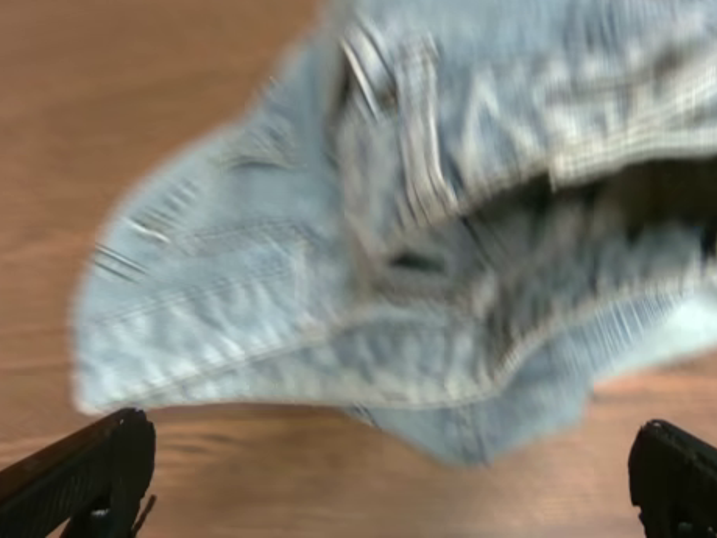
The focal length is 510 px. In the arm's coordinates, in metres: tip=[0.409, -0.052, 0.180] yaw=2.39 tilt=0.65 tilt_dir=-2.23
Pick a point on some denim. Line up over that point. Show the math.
Denim: pixel (334, 259)
Where the gripper would land: (416, 386)
Error right in the picture ≈ -0.045 m
Error up in the picture ≈ 0.067 m
Picture right, in the arm's axes = (cos(yaw), sin(yaw)) = (cos(2.39), sin(2.39)) = (-0.731, 0.683)
Picture up, in the arm's axes = (-sin(yaw), cos(yaw)) = (-0.683, -0.731)
Move = error right × picture right + error up × picture up = -0.045 × (-0.731, 0.683) + 0.067 × (-0.683, -0.731) = (-0.013, -0.080) m
Goal = tip + move = (0.409, -0.052) + (-0.013, -0.080) = (0.396, -0.132) m
Distance to move = √((-0.013)² + (-0.080)²) = 0.081 m
Lined up to begin with (within 0.02 m)? 0.081 ≥ 0.02, so no
